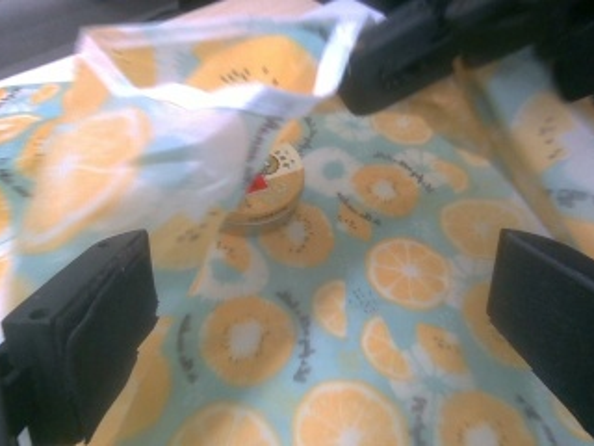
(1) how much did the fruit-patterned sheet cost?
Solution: the photo doesn't show a price, so i can't tell.
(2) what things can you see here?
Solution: fruit-print sheet, small round container, black gripper parts
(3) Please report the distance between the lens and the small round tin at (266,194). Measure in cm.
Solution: 25.6
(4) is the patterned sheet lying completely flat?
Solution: no, part of it is lifted up.
